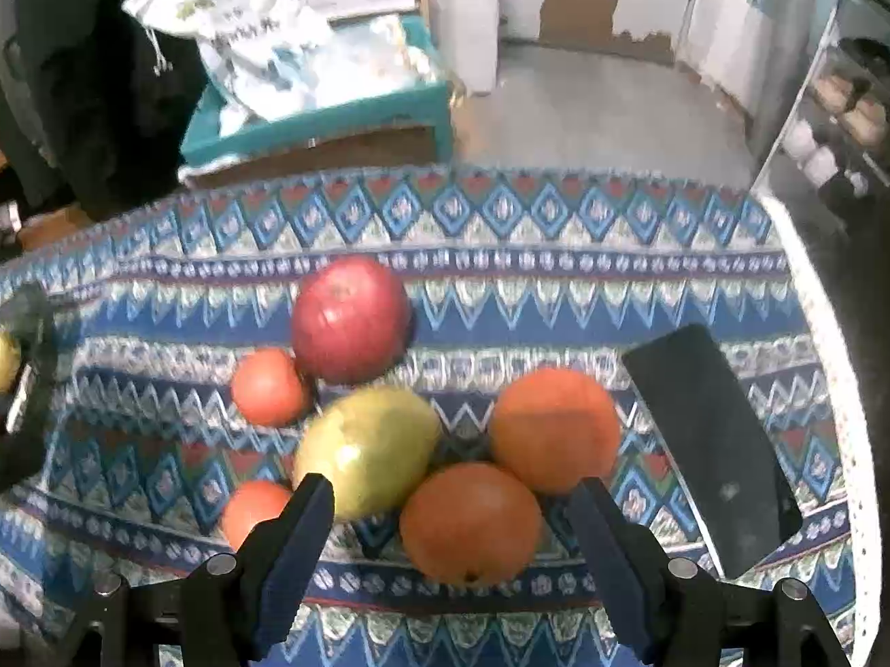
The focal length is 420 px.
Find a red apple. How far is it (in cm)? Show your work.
Location: (353, 310)
Endpoints: (339, 383), (363, 257)
Apparent size = sqrt((363 - 339)^2 + (383 - 257)^2) = 128 px
Physical size ≈ 7.1 cm
Depth = focal length * physical size / apparent size = 420 * 7.1 / 128 = 23.3 cm
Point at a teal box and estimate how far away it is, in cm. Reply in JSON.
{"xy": [425, 104], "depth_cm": 42.9}
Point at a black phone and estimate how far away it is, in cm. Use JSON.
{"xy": [719, 451], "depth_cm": 21.4}
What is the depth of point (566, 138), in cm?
90.7
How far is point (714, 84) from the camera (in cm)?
105.7
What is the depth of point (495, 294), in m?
0.275
